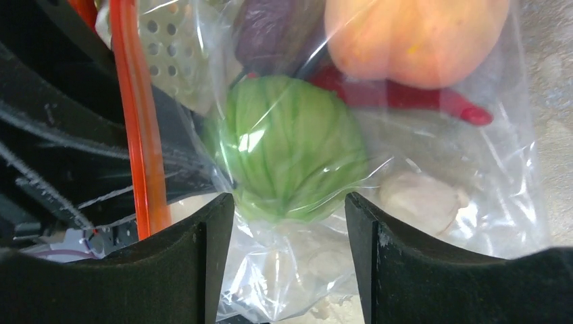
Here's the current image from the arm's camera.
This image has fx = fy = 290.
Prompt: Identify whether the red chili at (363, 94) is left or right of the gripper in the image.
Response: Right.

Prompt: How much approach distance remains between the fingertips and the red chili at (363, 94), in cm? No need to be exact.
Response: Approx. 6 centimetres.

